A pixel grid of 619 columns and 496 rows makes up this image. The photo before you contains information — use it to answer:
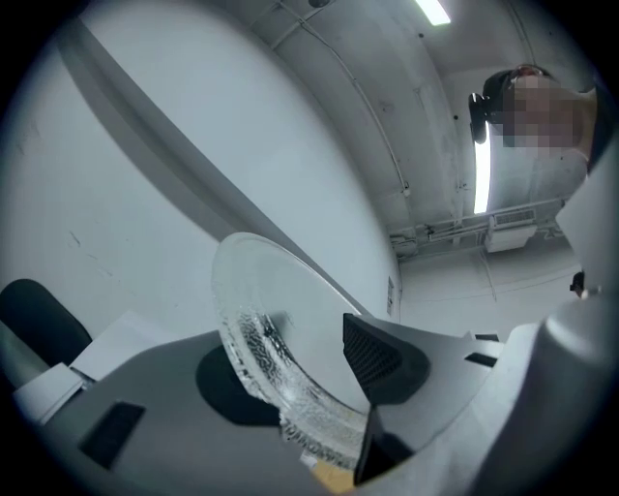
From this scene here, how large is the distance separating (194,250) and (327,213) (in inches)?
29.90

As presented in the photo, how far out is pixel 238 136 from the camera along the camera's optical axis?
502 millimetres

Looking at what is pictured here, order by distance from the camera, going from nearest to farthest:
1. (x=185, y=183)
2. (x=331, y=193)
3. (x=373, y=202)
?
(x=185, y=183)
(x=331, y=193)
(x=373, y=202)

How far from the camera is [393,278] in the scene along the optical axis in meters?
2.285

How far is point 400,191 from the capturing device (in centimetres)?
172.8

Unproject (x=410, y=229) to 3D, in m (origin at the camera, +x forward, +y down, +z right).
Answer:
(2.231, -0.307, 1.669)

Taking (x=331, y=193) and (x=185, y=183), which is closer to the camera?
(x=185, y=183)

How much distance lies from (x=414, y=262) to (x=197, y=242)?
11.518ft

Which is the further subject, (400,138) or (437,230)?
(437,230)

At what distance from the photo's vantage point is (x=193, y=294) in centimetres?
43.4

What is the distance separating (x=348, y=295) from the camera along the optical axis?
1.011 m

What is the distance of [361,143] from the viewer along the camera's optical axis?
1.502 meters

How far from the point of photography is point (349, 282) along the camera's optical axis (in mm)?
1021

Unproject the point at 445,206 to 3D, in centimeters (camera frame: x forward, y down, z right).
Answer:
(183.9, -65.1, 213.5)

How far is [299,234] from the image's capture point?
0.702 meters

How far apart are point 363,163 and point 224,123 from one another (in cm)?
169.6

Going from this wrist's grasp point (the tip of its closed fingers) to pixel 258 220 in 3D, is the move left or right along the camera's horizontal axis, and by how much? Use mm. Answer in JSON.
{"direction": "left", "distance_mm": 248}

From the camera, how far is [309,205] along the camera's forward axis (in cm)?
80.3

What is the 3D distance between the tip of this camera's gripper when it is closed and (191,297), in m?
0.571

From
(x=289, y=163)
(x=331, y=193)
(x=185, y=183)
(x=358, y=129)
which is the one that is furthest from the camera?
(x=358, y=129)

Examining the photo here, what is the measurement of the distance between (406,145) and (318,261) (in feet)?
6.321

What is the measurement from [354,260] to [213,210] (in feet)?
3.311

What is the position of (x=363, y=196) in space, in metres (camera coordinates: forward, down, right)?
(1.661, -0.616, 0.600)

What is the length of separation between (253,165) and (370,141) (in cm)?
158.0

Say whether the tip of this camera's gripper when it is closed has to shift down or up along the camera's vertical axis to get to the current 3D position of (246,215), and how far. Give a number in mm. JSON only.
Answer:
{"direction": "up", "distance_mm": 193}

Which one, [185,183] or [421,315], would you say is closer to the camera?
[185,183]

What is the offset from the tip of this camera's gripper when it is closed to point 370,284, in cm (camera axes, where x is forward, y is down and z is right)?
(126.1, 32.0, 56.2)
